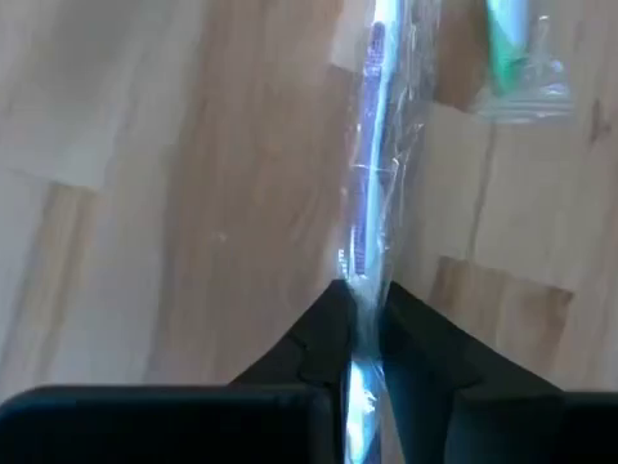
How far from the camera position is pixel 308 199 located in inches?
3.84

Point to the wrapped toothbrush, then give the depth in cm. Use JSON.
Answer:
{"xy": [370, 193], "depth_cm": 10.0}

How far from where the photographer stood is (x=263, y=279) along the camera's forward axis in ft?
0.318

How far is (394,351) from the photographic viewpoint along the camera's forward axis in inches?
3.26

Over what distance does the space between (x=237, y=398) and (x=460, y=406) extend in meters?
0.034

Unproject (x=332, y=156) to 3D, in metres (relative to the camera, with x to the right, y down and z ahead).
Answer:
(0.006, -0.018, 0.098)

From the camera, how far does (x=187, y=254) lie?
3.71 inches

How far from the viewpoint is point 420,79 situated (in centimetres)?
10.0

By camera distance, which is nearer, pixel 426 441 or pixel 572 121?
pixel 426 441

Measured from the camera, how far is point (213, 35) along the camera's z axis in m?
0.093

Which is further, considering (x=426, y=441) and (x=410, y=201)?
(x=410, y=201)

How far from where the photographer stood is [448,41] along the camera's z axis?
0.330ft

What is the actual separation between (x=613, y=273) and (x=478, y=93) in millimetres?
63

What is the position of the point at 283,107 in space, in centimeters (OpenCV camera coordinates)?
(-0.6, -2.8, 9.6)

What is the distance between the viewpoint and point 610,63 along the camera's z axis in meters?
0.108

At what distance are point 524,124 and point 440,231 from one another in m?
0.036

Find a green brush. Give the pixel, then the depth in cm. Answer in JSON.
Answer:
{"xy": [513, 52], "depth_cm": 10.3}

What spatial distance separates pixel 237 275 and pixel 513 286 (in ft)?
0.232
